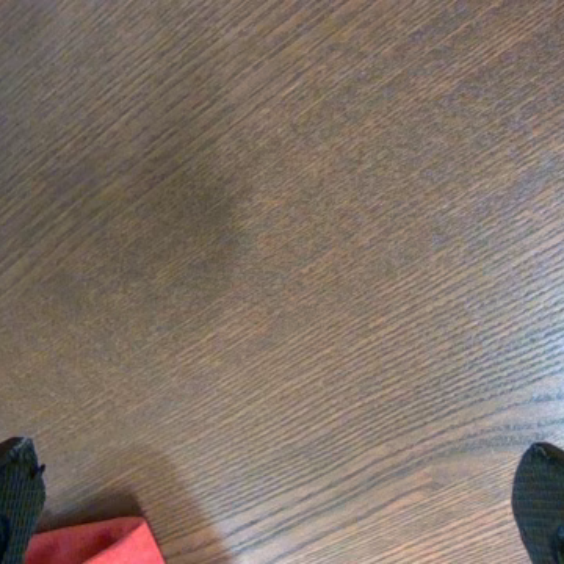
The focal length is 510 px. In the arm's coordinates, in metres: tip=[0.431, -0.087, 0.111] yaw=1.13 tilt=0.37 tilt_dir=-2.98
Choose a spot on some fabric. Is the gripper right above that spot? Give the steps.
Fabric: at (116, 541)
Where the gripper would land: (339, 329)
Gap right in the image ≈ -0.101 m
Gap up in the image ≈ -0.106 m
Image right, in the arm's axes = (cos(yaw), sin(yaw)) = (cos(1.13), sin(1.13)) = (0.427, 0.904)
Image up, in the arm's axes = (-sin(yaw), cos(yaw)) = (-0.904, 0.427)
Move = gap right × image right + gap up × image up = -0.101 × (0.427, 0.904) + (-0.106) × (-0.904, 0.427) = (0.053, -0.137) m
Target = tip + move = (0.431, -0.087) + (0.053, -0.137) = (0.484, -0.224) m
Length of the move = √(0.053² + (-0.137)²) = 0.147 m
Lined up (within 0.02 m)? 0.147 ≥ 0.02, so no
